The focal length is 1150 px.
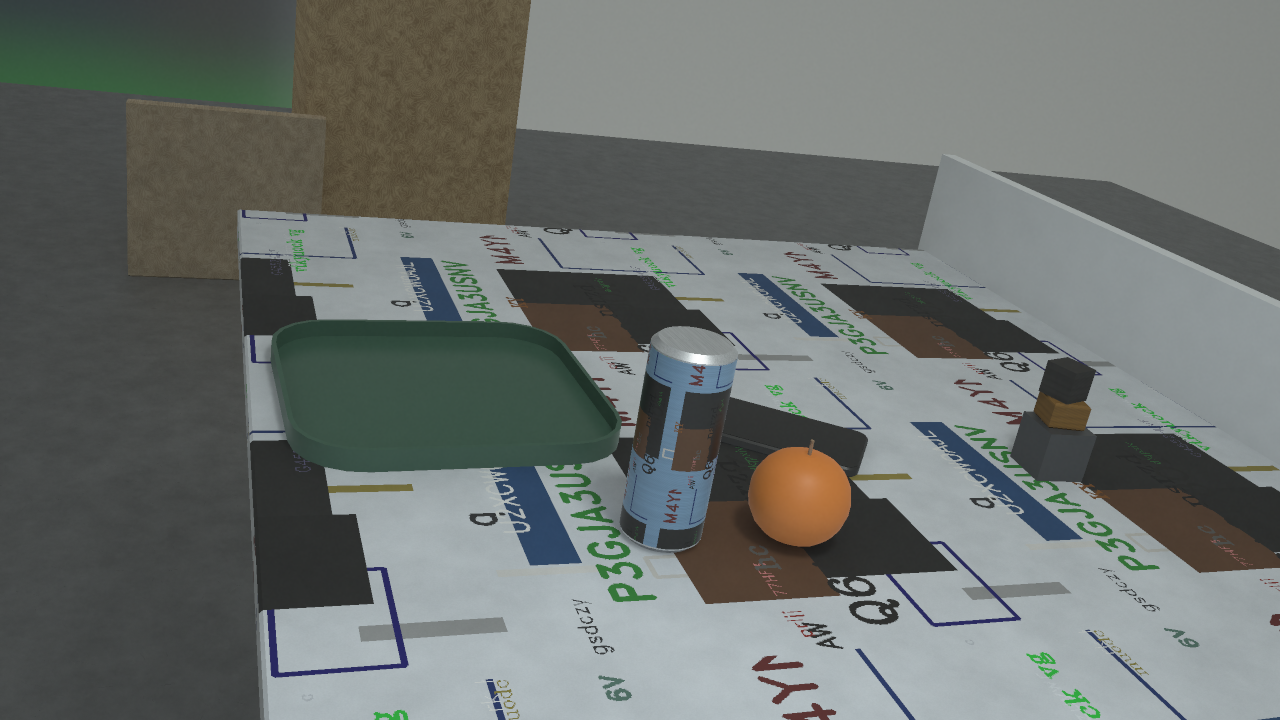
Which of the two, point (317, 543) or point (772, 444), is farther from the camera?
point (772, 444)

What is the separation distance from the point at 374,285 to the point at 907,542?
556 mm

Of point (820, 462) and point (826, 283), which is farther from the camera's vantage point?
point (826, 283)

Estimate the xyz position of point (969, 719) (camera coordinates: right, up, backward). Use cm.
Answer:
(17.4, -19.0, -60.8)

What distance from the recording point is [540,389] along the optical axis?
35.70 inches

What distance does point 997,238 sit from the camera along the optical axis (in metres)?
1.380

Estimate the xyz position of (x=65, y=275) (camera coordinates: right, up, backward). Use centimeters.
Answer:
(-143.0, 21.0, -286.5)

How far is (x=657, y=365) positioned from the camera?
67.5 cm

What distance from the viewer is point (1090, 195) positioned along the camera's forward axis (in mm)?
6102

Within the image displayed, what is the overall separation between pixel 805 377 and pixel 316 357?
422mm

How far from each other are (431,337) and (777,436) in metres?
0.305

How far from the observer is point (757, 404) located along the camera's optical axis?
0.934 m

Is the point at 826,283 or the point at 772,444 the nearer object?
the point at 772,444

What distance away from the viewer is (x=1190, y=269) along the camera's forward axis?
1107mm

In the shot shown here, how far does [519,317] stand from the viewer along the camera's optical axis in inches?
41.56

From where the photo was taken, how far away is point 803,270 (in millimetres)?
1344

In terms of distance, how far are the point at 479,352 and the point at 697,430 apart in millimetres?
327
